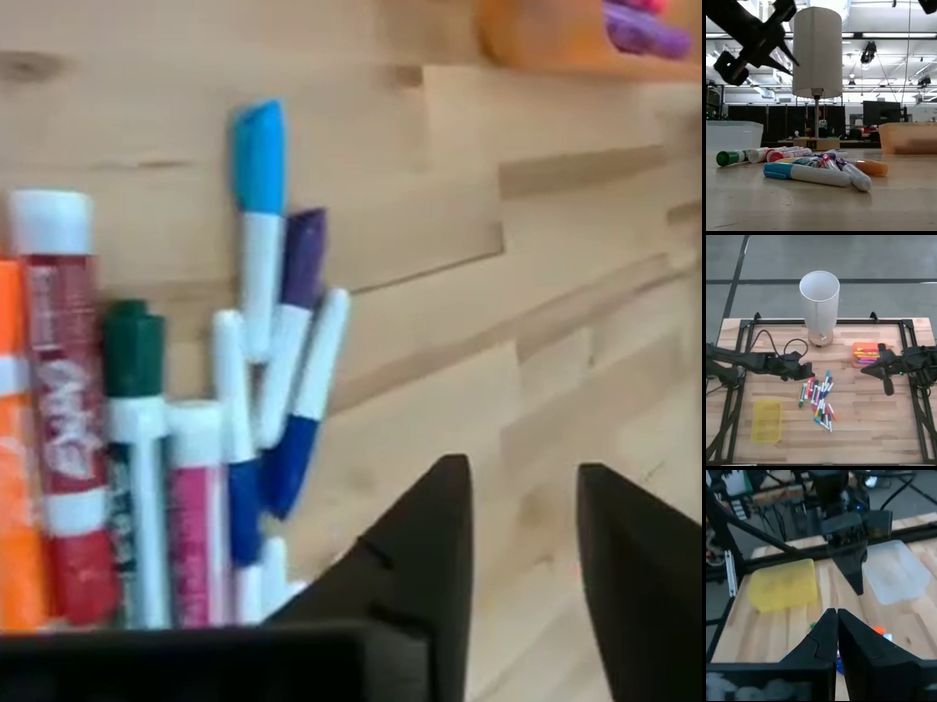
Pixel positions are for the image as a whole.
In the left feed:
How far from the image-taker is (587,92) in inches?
13.57

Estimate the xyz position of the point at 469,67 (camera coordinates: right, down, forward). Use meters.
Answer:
(0.051, -0.119, 0.290)

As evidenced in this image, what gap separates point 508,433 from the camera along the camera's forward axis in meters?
0.331

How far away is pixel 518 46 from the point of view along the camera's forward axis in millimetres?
295

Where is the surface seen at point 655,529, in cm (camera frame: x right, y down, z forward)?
(3.5, 2.1, 7.5)

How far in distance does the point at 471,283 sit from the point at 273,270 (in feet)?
0.350

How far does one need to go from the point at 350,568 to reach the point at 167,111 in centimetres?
18.1

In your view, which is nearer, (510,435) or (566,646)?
(510,435)

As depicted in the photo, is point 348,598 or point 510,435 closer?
point 348,598

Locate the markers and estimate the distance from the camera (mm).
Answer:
[123,442], 208 mm

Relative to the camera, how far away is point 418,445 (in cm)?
29.3

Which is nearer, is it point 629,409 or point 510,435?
point 510,435

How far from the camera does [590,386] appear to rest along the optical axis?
1.238 feet

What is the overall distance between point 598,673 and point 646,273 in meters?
0.256

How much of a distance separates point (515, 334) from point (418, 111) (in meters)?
0.113

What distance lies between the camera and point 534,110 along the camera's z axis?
32.0 centimetres

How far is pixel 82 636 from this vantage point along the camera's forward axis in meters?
0.039

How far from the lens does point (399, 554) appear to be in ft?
0.236
